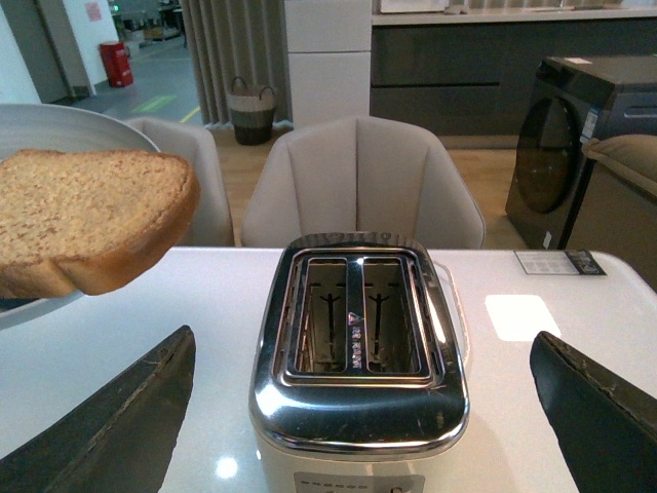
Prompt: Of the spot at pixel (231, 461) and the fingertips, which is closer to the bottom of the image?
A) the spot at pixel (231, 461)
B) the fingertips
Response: A

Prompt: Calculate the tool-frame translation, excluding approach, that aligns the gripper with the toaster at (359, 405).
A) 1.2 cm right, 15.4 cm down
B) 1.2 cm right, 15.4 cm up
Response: A

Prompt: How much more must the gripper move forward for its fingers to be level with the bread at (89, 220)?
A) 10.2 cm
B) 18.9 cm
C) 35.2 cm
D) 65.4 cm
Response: A

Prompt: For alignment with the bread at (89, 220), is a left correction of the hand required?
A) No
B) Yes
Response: B

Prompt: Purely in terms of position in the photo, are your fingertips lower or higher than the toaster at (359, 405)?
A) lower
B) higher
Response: B

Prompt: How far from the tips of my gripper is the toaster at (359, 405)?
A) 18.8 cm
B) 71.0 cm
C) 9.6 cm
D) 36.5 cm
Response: A

